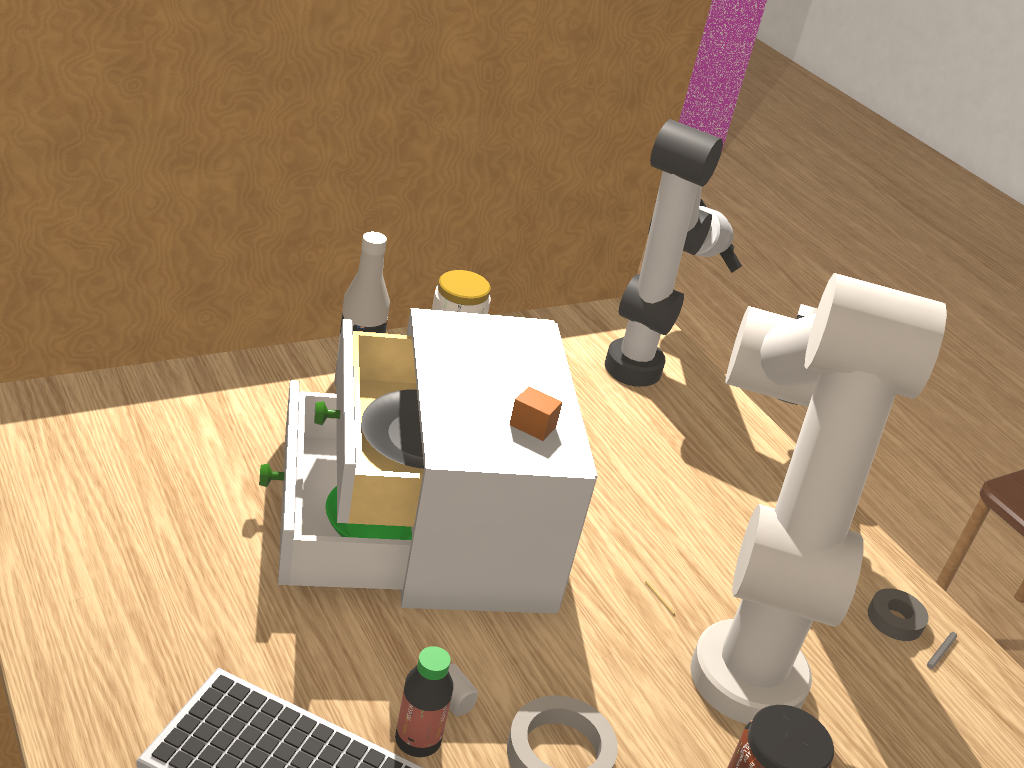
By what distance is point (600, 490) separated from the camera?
1585mm

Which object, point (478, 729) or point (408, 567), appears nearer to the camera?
point (478, 729)

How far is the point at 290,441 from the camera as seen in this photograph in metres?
1.41

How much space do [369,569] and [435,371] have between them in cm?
23.3

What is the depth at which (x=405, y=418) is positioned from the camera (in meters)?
1.45

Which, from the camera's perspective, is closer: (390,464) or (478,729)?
(478,729)

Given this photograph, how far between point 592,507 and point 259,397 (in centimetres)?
46.2

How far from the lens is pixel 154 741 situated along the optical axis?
114.7cm

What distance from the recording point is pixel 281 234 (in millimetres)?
1670

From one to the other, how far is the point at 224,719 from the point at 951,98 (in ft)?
15.80

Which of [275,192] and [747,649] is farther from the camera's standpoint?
[275,192]

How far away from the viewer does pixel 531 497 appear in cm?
128.2

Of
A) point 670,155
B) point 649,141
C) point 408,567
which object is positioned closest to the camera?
point 408,567

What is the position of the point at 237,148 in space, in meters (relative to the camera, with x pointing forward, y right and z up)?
(1.562, -0.351, 0.301)

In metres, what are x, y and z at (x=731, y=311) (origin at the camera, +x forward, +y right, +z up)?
(3.862, 0.694, 0.229)

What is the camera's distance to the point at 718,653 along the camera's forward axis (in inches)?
52.69

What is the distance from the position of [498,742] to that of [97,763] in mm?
384

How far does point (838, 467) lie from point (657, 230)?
21.87 inches

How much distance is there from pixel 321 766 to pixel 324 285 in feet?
2.59

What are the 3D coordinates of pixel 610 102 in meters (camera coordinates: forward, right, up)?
(1.805, 0.146, 0.416)

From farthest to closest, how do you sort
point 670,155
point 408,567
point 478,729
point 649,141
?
point 649,141
point 670,155
point 408,567
point 478,729

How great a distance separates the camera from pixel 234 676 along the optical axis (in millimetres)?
1224

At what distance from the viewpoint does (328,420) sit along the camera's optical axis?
5.036ft
